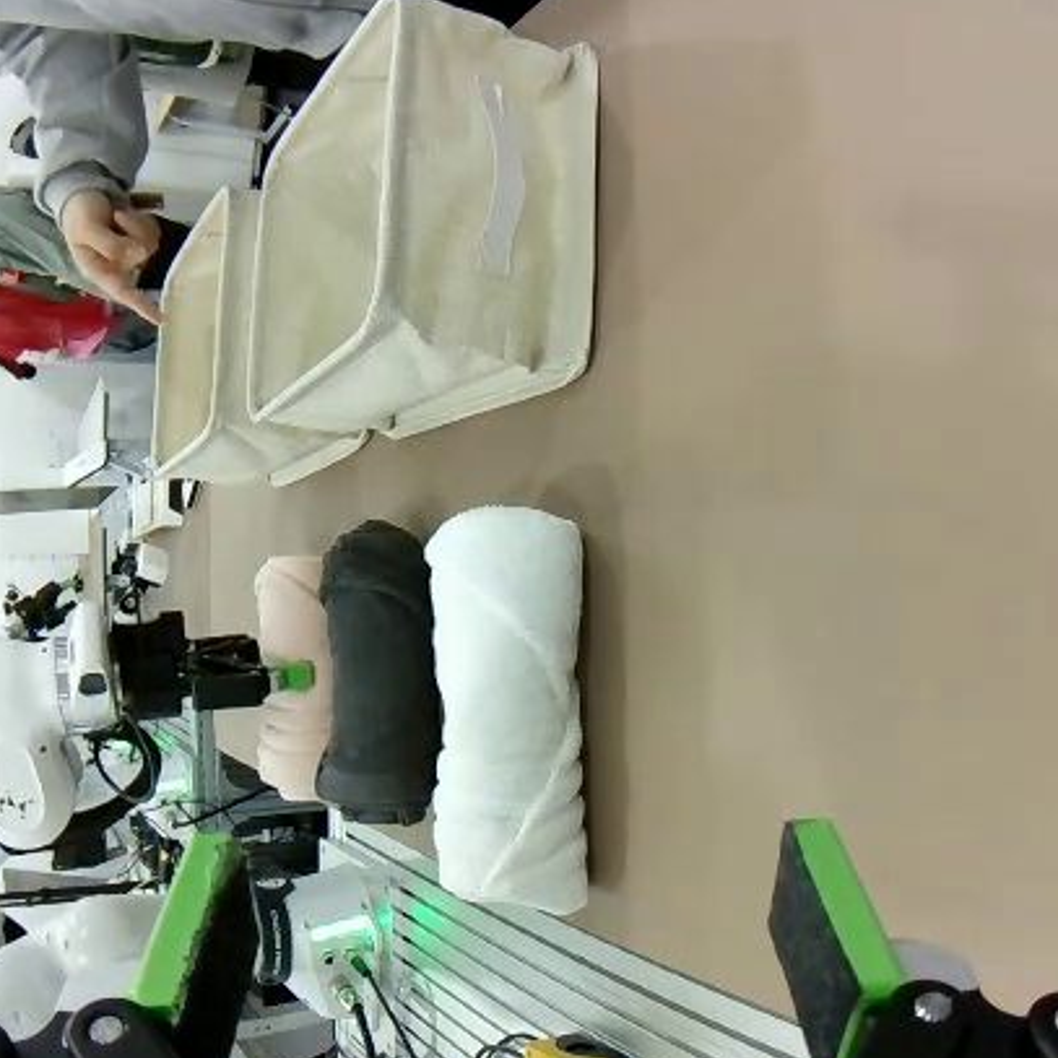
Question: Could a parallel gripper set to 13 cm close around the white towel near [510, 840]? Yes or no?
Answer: Yes

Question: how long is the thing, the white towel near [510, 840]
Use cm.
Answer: 20.6 cm

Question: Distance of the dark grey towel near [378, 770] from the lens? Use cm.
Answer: 62.7 cm

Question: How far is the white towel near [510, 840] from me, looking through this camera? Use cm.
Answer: 46.6 cm

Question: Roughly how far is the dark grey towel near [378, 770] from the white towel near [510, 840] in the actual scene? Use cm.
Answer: 18.6 cm

